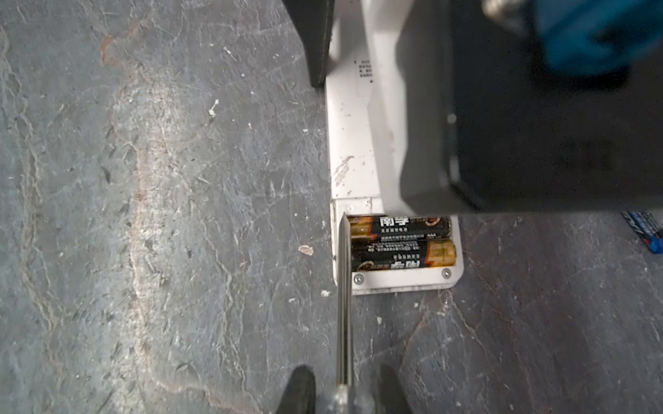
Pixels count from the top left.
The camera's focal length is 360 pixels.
What's the depth of the spot at pixel (76,339) in this frame? [cm] Tell me briefly.
Answer:
Roughly 15.1 centimetres.
camera to the spot at pixel (64,103) distance pls
[cm] Tell me briefly.
Answer:
Close to 16.6 centimetres.
Tell me how far into the scene the spot at pixel (54,79) sits, measured from the camera. [cm] Tell me briefly.
Answer:
That's 16.7 centimetres.
Please report the distance between the lens and the spot at pixel (166,126). [cm] Tell me briefly.
Answer:
The depth is 16.7 centimetres.
What's the camera depth reading for the spot at pixel (176,182)? [cm] Tell me briefly.
Answer:
Approximately 16.3 centimetres.
